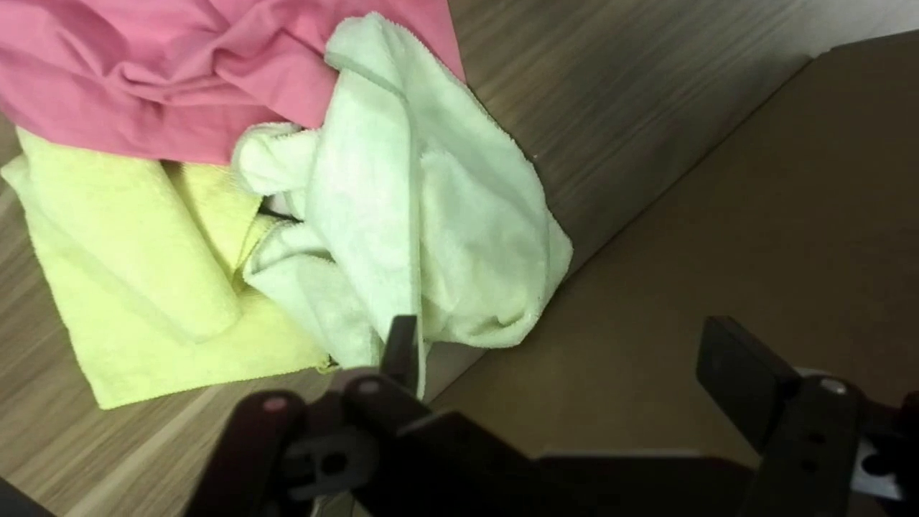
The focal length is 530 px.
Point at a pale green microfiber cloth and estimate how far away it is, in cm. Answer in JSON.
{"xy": [428, 238], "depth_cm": 28.7}
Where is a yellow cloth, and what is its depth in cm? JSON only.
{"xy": [148, 228], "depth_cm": 29.1}
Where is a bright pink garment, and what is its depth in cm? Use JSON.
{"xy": [145, 80], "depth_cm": 25.8}
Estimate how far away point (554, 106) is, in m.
0.329
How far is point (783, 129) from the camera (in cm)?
29.6
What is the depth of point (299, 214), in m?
0.317
